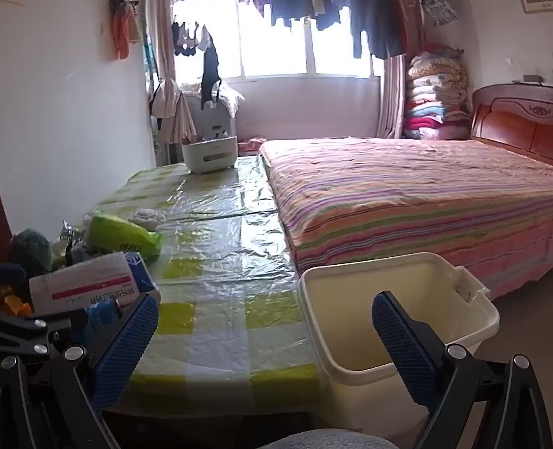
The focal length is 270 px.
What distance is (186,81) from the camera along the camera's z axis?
81.15 inches

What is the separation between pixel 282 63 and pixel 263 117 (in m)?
0.657

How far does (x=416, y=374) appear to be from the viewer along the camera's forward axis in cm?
7.2

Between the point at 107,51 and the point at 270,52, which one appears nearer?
the point at 107,51

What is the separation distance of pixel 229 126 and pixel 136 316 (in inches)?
92.37

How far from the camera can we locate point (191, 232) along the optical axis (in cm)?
47.7

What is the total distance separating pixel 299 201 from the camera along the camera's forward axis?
628mm

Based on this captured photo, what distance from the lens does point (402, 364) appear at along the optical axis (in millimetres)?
82

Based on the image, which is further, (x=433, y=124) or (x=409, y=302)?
(x=433, y=124)

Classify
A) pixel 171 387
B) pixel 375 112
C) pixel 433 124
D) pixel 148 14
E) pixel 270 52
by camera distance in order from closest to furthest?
1. pixel 171 387
2. pixel 148 14
3. pixel 433 124
4. pixel 270 52
5. pixel 375 112

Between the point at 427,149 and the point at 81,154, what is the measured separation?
1.702 meters

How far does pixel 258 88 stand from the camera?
2618mm

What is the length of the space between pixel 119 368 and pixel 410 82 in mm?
3214

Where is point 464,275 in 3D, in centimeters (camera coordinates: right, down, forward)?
(24.8, 6.7, 28.7)

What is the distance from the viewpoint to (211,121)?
215.4 cm

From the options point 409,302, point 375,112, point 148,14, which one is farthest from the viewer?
point 375,112

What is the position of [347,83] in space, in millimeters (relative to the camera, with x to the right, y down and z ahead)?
(818, -1600, 2687)

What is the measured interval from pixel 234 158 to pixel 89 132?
673 millimetres

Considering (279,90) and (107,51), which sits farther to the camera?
(279,90)

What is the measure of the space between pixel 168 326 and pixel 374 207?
1.433ft

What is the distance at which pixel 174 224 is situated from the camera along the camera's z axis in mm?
517

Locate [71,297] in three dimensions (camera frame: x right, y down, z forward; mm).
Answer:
(-223, 81, 223)

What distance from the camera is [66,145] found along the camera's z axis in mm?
749
